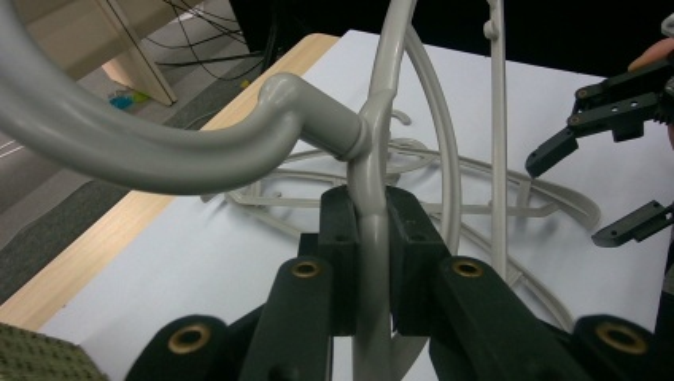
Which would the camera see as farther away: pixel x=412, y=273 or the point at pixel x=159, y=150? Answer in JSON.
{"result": "pixel x=412, y=273"}
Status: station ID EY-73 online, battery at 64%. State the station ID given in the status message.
EY-73
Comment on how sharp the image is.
Fairly clear, slightly soft
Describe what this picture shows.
A black robot gripper holds a curved grey plastic-looking frame over a white tabletop, with another black gripper at the right and cables on the floor behind.
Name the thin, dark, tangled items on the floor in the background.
They are cables.
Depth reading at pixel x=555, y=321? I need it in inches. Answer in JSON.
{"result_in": 11.6}
